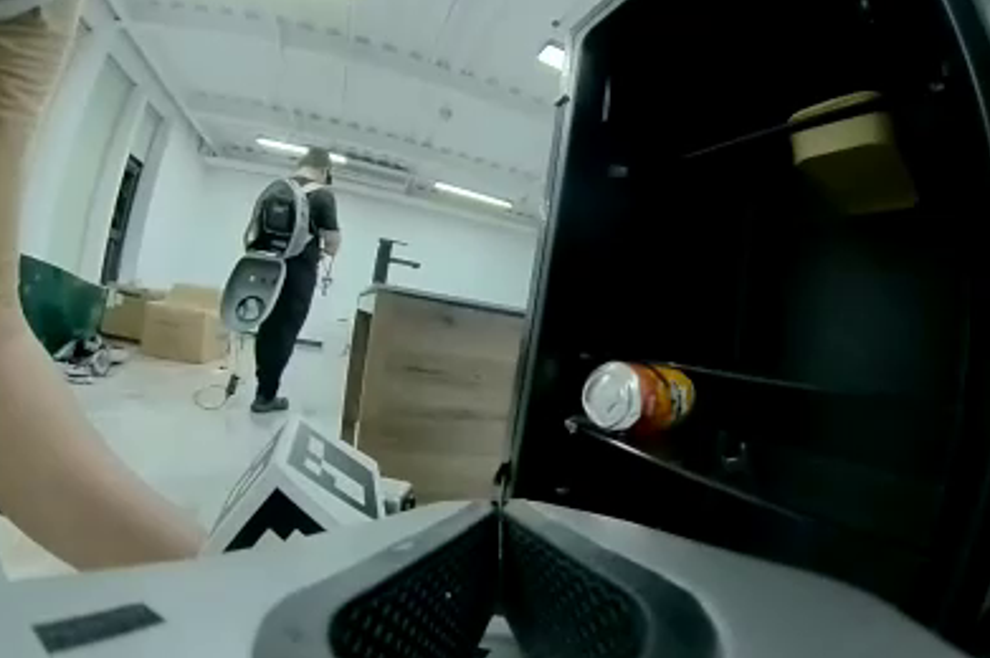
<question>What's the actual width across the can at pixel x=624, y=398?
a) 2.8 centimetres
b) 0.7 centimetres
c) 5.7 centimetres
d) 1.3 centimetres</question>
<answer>c</answer>
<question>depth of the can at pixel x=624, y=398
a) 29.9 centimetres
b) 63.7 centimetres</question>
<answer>a</answer>
